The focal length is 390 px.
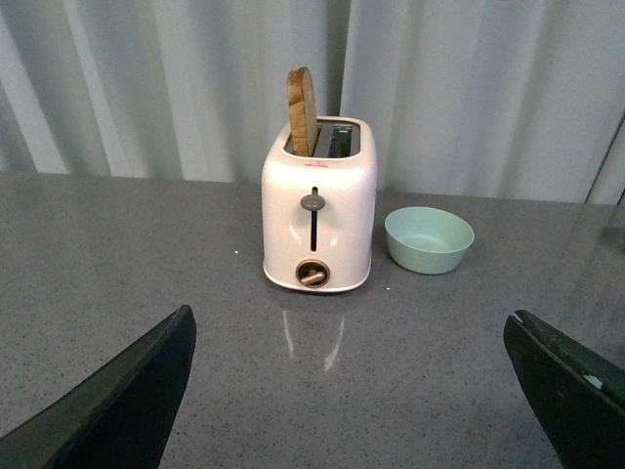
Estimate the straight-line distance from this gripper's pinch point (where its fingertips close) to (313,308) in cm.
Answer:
36.2

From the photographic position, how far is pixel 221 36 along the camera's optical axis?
2.065ft

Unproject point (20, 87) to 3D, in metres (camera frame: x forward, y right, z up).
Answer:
(0.685, -0.518, 0.270)

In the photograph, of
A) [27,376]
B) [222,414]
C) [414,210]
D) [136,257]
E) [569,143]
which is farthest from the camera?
[569,143]

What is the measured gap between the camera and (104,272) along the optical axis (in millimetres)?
515

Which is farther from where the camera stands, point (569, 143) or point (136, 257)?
point (569, 143)

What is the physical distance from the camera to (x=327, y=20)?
592mm

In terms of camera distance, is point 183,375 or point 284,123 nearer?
point 183,375

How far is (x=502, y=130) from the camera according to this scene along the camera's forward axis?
66.2 centimetres

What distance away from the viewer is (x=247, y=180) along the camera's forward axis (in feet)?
2.559

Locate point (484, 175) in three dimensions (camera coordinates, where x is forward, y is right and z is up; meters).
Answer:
(0.712, 0.317, 0.119)

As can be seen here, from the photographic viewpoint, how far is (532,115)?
2.106 feet

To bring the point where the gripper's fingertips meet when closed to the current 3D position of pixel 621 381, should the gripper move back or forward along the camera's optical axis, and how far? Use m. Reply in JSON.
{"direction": "back", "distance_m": 0.031}

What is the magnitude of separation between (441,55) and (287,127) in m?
0.293

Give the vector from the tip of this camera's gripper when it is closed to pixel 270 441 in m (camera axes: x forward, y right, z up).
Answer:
(0.217, -0.043, -0.144)

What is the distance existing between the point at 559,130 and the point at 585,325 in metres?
0.367

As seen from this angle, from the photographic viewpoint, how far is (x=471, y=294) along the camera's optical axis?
485 millimetres

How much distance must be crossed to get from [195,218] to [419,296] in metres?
0.381

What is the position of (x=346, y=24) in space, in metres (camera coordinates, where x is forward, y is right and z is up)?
(0.594, 0.052, 0.330)

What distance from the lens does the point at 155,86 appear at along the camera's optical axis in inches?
26.95

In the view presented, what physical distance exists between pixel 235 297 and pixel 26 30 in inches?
23.06

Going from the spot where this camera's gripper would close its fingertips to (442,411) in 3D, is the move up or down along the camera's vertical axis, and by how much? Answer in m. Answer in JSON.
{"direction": "down", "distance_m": 0.131}

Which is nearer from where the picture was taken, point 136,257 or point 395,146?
point 136,257

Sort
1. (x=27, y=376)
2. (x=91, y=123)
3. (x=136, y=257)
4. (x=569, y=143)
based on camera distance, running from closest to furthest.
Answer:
(x=27, y=376)
(x=136, y=257)
(x=569, y=143)
(x=91, y=123)

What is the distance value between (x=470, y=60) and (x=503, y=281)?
346 mm

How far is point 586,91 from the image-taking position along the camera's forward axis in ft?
2.004

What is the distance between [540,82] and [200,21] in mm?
545
